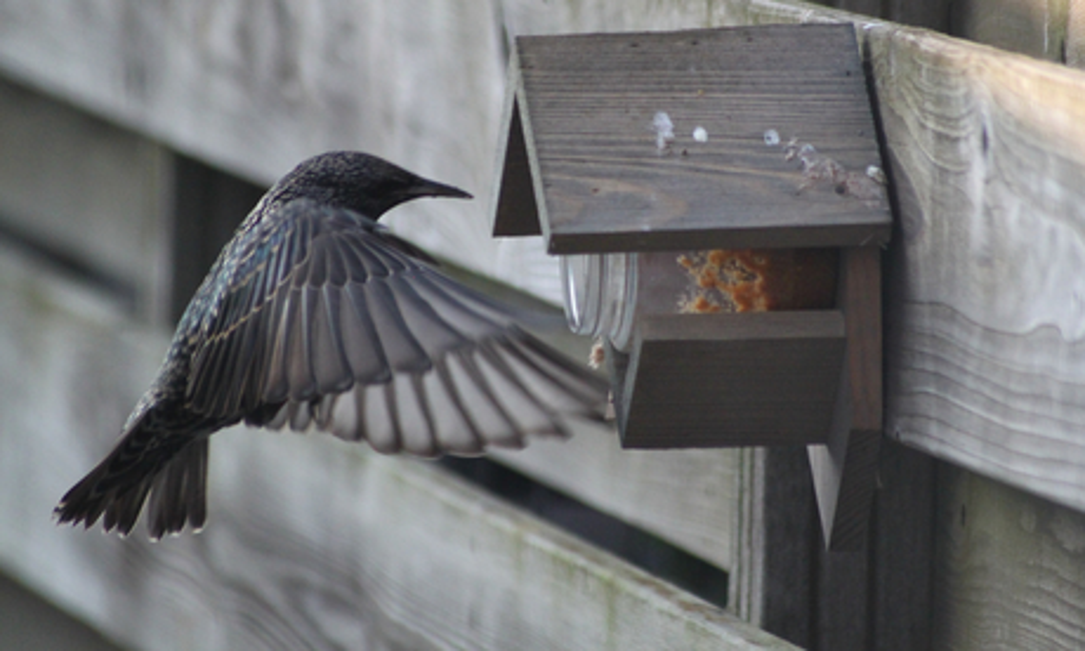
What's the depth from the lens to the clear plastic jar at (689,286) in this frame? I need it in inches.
36.1
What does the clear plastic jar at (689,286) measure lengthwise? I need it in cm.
11.5
